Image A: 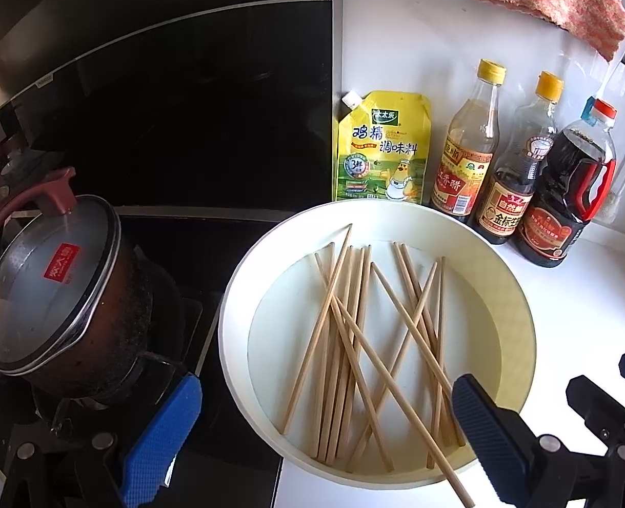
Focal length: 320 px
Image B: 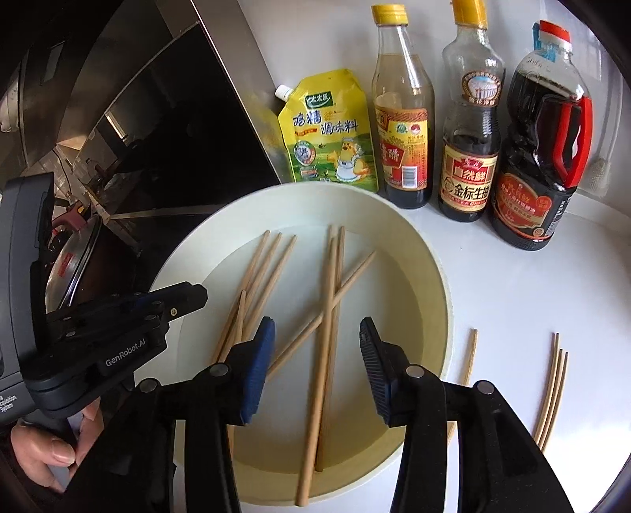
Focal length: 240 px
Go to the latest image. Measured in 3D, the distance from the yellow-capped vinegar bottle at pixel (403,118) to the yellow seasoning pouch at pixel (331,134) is 12.0 centimetres.
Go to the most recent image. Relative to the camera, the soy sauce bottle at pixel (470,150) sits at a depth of 18.2 centimetres.
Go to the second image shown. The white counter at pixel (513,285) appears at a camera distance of 20.0 centimetres.
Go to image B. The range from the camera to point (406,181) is 25.1 centimetres.
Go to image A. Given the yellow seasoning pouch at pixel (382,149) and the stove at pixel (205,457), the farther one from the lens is the yellow seasoning pouch.
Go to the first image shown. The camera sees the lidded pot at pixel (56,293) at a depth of 17.5 centimetres.
